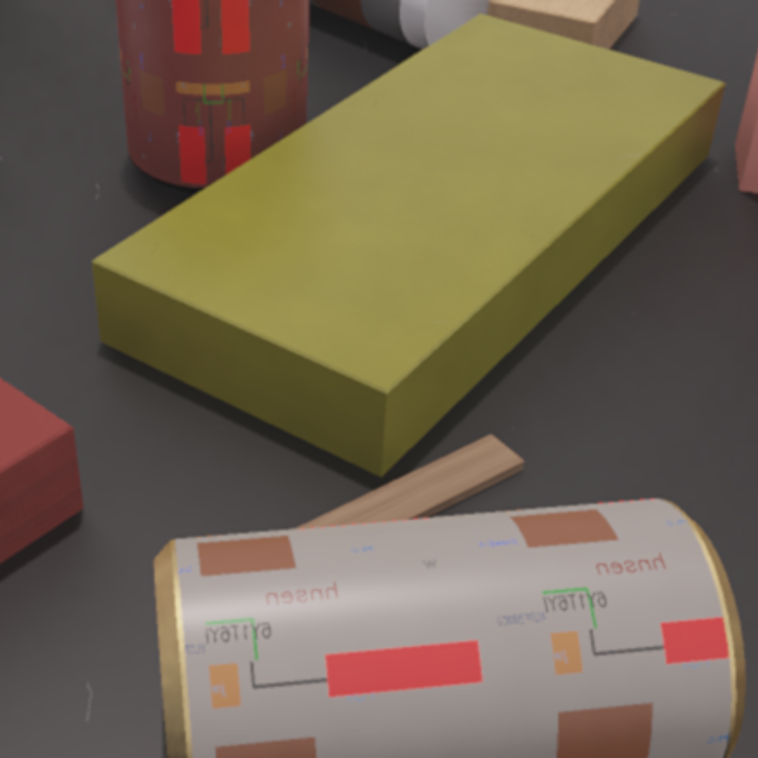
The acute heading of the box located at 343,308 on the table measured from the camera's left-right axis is 57°.
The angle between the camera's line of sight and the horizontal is 38°.
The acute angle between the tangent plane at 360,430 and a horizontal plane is 90°.
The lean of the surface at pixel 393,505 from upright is 90°.
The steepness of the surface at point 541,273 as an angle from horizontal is 90°.
